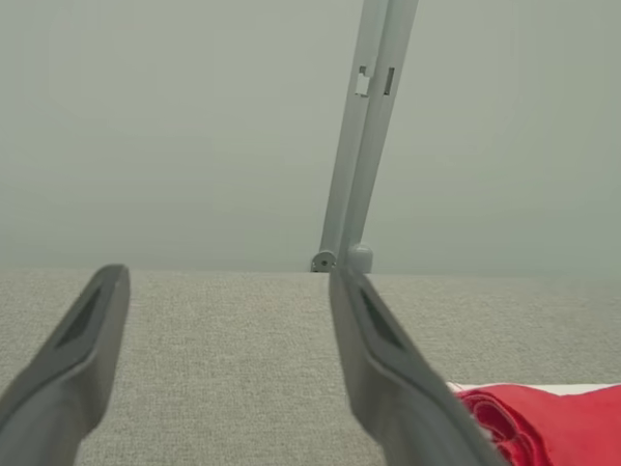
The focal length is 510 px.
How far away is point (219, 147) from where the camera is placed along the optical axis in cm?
66.1

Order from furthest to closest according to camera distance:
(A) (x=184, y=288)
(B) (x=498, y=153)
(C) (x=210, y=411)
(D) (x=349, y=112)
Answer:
(B) (x=498, y=153)
(D) (x=349, y=112)
(A) (x=184, y=288)
(C) (x=210, y=411)

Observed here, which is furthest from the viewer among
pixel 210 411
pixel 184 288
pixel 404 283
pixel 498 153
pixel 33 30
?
pixel 498 153

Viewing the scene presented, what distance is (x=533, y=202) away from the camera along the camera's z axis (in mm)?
829

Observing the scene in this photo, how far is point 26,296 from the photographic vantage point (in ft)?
1.115

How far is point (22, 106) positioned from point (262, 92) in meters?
0.299

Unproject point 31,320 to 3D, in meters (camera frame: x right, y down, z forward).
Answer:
(-0.187, 0.059, 0.314)

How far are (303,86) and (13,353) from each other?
1.591ft

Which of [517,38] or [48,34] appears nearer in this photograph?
[48,34]

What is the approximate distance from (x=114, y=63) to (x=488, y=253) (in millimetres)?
621

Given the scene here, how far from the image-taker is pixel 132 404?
261 mm

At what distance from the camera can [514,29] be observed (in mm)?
703

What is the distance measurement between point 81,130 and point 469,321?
0.492 meters

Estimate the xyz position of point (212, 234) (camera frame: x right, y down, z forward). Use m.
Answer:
(-0.139, 0.001, 0.711)

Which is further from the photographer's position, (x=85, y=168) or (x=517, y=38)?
(x=517, y=38)

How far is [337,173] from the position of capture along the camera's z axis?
0.722 meters

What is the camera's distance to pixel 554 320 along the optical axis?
43.3 cm

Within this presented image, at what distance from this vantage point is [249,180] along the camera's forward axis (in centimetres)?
69.1

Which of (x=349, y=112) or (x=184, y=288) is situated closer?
(x=184, y=288)

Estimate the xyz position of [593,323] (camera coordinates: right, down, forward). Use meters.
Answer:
(0.218, 0.071, 0.437)

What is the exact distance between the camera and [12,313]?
1.041ft

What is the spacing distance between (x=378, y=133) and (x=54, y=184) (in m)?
0.441

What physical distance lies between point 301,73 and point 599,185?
495 mm
